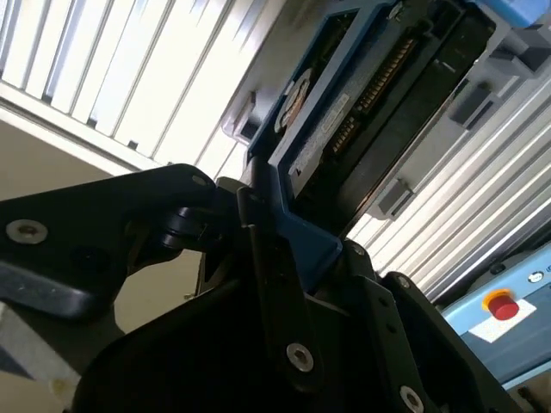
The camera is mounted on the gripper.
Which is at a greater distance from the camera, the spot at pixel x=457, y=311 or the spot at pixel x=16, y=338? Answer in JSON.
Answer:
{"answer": "spot at pixel x=457, y=311"}
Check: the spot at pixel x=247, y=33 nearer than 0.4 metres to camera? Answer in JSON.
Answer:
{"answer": true}
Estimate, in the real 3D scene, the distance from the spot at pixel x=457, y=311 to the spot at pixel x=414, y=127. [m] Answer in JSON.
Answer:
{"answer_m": 0.379}
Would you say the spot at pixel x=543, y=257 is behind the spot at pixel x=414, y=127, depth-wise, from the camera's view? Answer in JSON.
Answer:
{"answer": true}
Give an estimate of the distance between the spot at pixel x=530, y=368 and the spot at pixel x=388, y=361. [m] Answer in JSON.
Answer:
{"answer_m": 0.580}
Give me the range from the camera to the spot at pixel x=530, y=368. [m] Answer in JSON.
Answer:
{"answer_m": 0.490}
